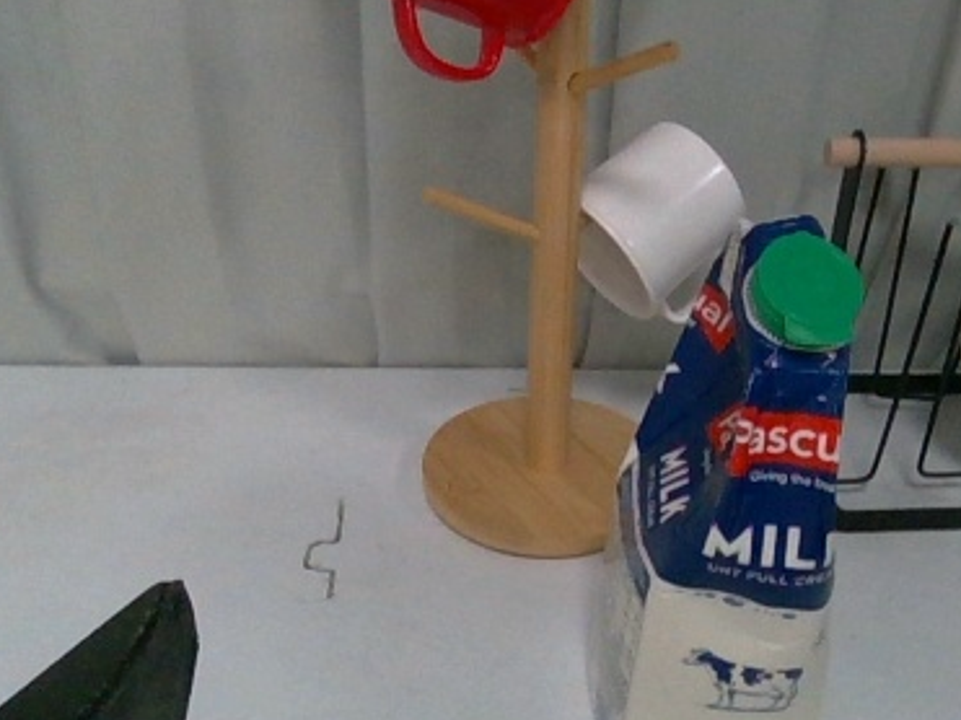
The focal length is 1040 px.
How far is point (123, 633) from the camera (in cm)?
8.8
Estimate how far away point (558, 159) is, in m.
0.436
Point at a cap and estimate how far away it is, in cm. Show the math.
Position in the image: (806, 288)
Endpoints: (752, 272), (858, 308)
Size in pixels = sqrt((858 - 752)**2 + (308 - 272)**2) = 112 px
True size ~ 3.0 cm
Distance = focal length * true size / size in pixels = 1040 * 3.0 / 112 = 27.9 cm
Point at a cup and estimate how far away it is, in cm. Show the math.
Position in the image: (664, 205)
Endpoints: (607, 299), (701, 138)
Size in pixels = sqrt((701 - 607)**2 + (299 - 138)**2) = 186 px
True size ~ 8.6 cm
Distance = focal length * true size / size in pixels = 1040 * 8.6 / 186 = 48.1 cm
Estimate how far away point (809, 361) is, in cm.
28.1
